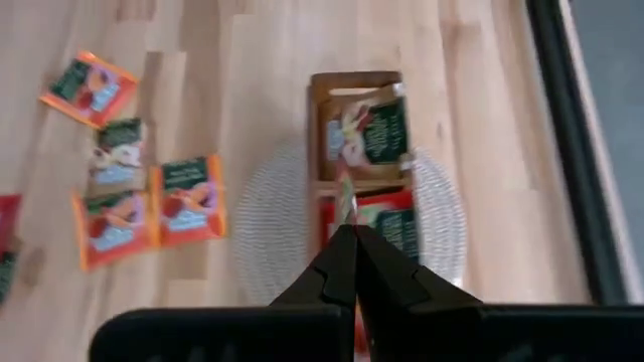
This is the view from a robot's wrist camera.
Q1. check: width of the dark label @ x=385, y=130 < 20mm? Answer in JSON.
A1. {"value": false}

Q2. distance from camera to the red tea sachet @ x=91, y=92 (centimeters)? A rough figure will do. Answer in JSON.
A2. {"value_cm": 32}

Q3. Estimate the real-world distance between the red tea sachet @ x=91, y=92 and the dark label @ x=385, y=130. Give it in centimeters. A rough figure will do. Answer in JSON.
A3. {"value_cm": 30}

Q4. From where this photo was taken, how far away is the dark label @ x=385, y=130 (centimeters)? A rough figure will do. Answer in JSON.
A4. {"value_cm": 23}

